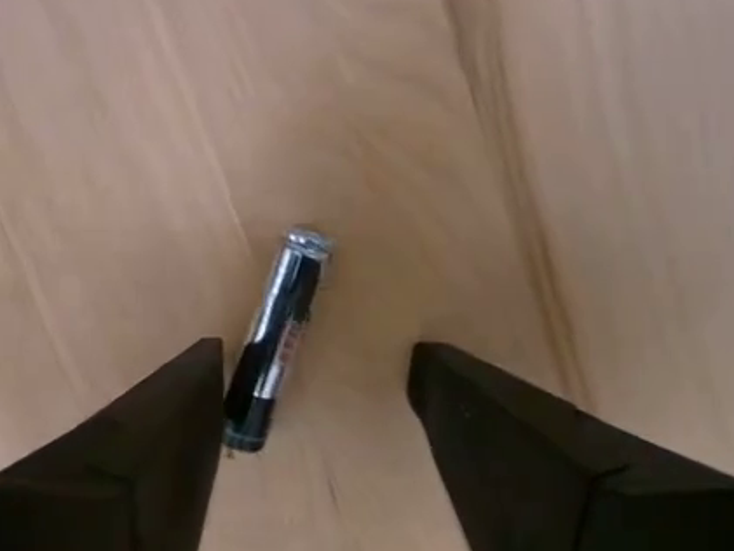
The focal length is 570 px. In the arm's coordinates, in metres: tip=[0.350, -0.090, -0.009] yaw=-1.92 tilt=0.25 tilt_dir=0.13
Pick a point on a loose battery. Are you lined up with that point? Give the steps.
Loose battery: at (278, 344)
Spot straight below the gripper: (335, 362)
Gap right in the image ≈ -0.010 m
Gap up in the image ≈ 0.006 m
Image right, in the arm's axes = (cos(yaw), sin(yaw)) = (cos(-1.92), sin(-1.92)) = (-0.342, -0.940)
Image up, in the arm's axes = (-sin(yaw), cos(yaw)) = (0.940, -0.342)
Move = gap right × image right + gap up × image up = -0.010 × (-0.342, -0.940) + 0.006 × (0.940, -0.342) = (0.009, 0.007) m
Target = tip + move = (0.350, -0.090) + (0.009, 0.007) = (0.359, -0.083) m
Length of the move = √(0.009² + 0.007²) = 0.011 m
Lined up (within 0.02 m)? 0.011 < 0.02, so yes
